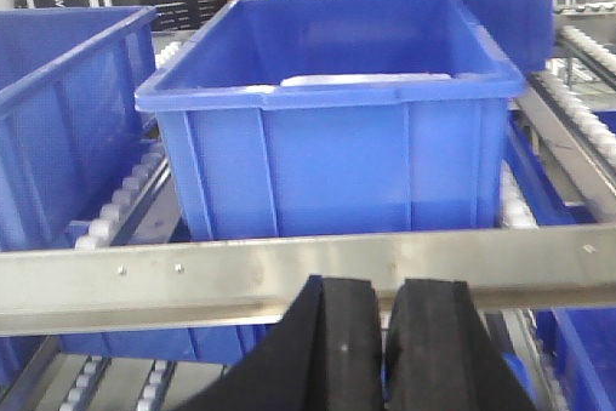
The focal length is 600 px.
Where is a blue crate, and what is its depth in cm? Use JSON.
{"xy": [273, 159], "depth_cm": 56.1}
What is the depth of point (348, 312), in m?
0.111
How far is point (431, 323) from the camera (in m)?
0.106
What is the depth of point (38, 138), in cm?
59.4
